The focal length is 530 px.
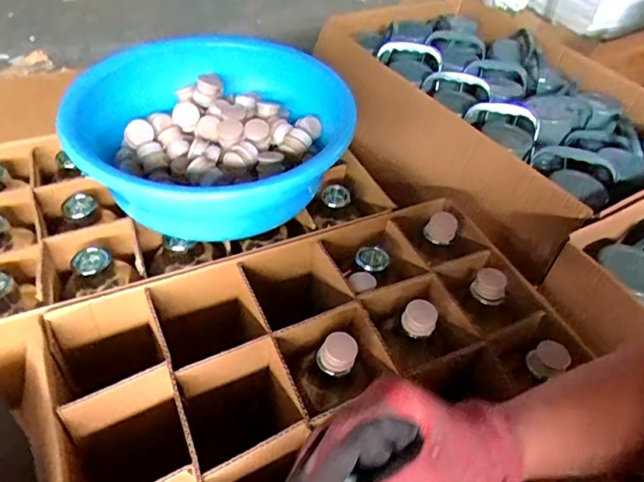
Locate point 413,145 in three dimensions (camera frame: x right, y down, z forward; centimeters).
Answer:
(14.9, -15.6, 85.8)

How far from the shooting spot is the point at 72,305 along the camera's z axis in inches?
24.68

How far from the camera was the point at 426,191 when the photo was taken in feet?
2.993

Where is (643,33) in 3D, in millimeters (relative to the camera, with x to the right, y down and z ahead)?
(924, -596, 1512)

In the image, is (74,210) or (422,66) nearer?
(74,210)

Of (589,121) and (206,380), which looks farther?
(589,121)

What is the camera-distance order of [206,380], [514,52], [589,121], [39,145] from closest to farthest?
1. [206,380]
2. [39,145]
3. [589,121]
4. [514,52]

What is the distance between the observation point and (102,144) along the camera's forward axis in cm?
72.9

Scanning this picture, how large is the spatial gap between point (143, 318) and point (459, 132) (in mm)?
517

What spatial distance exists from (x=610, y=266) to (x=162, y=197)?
1.818 feet

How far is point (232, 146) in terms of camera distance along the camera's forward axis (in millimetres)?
738

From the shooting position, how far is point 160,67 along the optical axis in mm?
812

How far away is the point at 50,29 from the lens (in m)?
1.833

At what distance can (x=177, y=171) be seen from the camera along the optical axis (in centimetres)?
74.3

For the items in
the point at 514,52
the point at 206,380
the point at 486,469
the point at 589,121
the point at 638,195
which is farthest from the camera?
the point at 514,52

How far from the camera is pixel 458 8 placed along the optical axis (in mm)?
1201

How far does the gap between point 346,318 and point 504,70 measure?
25.06 inches

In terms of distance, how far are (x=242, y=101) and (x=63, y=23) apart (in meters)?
1.396

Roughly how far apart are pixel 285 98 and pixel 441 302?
0.408 m

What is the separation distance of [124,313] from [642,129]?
92.2 cm

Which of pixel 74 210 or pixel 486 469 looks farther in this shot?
pixel 74 210

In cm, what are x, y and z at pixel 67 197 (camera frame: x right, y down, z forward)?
(-37.7, -6.5, 77.9)

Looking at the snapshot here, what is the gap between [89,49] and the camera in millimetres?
1736
